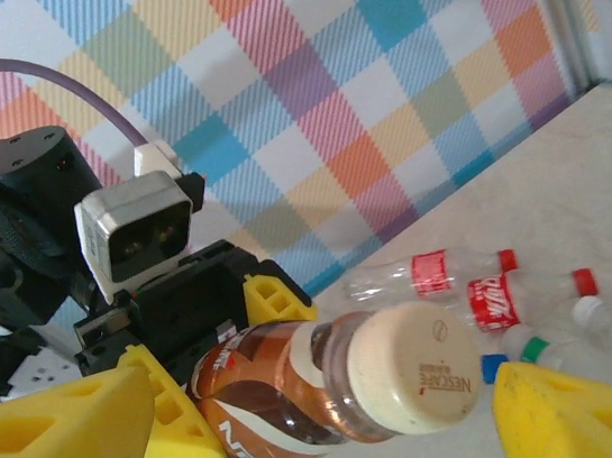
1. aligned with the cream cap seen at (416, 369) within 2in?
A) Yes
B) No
A
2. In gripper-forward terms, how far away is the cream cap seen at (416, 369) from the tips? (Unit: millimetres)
11mm
